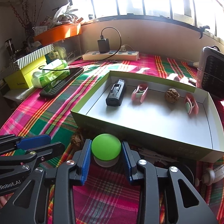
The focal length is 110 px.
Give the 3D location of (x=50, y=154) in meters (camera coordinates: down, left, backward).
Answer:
(0.049, 0.070, -0.099)

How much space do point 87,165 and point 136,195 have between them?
0.070m

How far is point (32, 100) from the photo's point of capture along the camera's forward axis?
25.3 centimetres

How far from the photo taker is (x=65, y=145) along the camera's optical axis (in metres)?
0.147

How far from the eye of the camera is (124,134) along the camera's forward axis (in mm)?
126

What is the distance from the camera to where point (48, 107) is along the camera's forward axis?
22.0 centimetres

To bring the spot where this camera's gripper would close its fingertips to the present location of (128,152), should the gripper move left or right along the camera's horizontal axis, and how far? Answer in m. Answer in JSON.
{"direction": "right", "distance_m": 0.023}

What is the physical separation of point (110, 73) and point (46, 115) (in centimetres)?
17.2

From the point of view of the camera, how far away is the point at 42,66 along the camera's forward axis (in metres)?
0.342

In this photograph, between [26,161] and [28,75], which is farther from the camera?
[28,75]

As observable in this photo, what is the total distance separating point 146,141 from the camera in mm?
117

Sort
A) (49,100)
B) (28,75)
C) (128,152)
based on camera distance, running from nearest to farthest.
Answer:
(128,152)
(49,100)
(28,75)

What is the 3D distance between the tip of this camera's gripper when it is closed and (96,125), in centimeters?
2.8

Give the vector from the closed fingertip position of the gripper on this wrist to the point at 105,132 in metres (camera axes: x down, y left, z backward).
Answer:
(-0.014, 0.001, -0.012)

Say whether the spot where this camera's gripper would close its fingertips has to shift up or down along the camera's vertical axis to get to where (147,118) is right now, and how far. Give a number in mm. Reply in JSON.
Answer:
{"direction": "up", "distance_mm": 31}

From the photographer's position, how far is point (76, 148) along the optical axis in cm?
12.4

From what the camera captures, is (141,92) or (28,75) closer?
(141,92)

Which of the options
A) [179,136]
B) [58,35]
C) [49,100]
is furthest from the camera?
[58,35]

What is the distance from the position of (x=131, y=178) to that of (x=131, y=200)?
56 millimetres

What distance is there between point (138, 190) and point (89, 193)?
57 mm

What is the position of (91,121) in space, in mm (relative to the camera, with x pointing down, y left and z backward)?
(12, 26, -137)

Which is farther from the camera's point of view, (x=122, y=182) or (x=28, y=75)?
(x=28, y=75)

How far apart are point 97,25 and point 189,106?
599mm

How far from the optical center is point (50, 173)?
63 mm

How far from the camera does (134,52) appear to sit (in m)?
0.385

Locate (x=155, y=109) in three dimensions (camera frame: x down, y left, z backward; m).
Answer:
(-0.005, -0.079, -0.181)

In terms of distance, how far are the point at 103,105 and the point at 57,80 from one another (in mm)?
221
